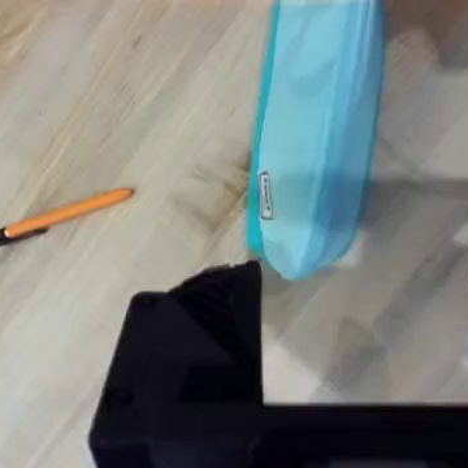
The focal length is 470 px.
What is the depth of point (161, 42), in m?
0.38
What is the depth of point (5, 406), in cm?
40.3
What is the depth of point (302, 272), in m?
0.30
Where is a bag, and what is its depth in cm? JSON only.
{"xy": [325, 53], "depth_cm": 27.0}
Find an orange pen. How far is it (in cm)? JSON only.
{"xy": [20, 232], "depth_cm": 39.1}
